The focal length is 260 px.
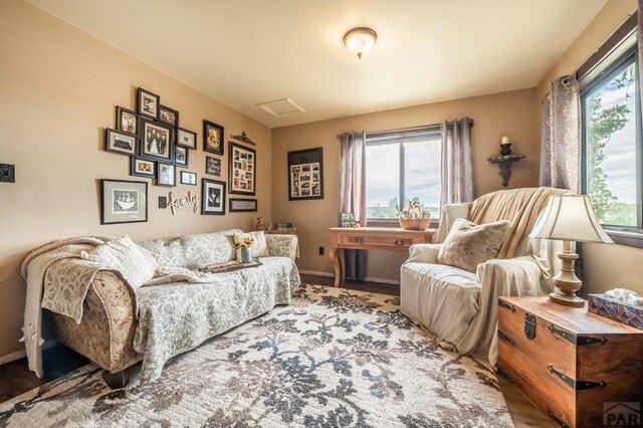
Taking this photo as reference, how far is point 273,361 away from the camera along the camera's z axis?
5.49 ft

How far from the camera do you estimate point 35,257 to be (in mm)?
1672

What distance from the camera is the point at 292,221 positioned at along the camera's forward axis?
4.15 meters

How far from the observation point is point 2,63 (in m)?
1.64

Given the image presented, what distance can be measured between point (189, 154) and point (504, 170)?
3.55 metres

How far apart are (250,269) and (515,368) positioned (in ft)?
6.42

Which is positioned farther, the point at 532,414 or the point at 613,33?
the point at 613,33

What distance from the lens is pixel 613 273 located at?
5.41 feet

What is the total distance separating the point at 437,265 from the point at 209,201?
2.60 meters

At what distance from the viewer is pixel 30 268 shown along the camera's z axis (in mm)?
1636

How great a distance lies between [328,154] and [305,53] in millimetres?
1690

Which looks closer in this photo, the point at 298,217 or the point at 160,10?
the point at 160,10

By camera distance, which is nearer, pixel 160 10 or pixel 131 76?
pixel 160 10

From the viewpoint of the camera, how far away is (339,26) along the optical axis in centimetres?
195

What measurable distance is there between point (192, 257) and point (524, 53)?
3514 millimetres

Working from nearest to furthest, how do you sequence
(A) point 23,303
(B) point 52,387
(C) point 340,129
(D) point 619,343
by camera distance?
(D) point 619,343, (B) point 52,387, (A) point 23,303, (C) point 340,129

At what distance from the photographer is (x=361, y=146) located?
3656 mm

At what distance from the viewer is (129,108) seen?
2312 mm

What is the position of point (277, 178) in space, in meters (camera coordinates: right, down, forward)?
(-0.71, -0.58, 4.25)

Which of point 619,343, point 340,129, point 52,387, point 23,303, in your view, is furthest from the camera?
point 340,129

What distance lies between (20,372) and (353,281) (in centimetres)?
303

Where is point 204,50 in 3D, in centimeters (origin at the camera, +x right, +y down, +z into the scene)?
(-102, -142, 226)

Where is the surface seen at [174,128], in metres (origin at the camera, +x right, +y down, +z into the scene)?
(-1.52, -0.89, 2.70)
